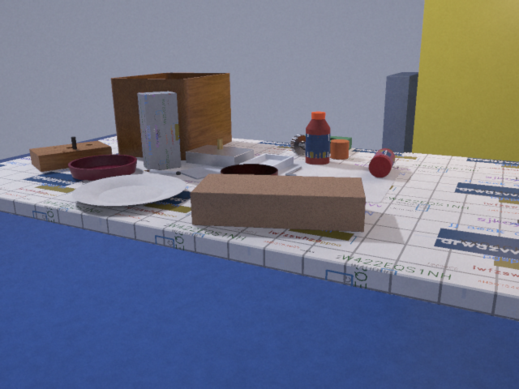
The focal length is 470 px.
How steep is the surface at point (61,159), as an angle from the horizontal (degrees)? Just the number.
90
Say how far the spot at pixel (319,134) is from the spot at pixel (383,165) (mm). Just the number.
165
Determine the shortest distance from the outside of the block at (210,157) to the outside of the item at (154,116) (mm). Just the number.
25
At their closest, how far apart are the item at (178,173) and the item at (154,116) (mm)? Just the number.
5
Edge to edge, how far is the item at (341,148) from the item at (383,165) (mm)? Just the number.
83
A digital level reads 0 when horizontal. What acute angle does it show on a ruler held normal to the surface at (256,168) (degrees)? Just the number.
2
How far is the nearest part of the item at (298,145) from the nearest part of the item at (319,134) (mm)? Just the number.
17
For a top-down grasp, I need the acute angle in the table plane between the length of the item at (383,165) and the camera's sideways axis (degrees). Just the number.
69
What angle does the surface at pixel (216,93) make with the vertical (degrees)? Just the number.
0
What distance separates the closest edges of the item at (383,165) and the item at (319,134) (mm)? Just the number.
99
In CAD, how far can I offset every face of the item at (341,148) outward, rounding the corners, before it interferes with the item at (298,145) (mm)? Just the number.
33
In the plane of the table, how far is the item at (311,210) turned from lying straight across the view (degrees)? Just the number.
8
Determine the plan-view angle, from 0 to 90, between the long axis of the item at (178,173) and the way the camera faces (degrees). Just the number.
71
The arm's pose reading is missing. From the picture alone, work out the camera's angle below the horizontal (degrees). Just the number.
17
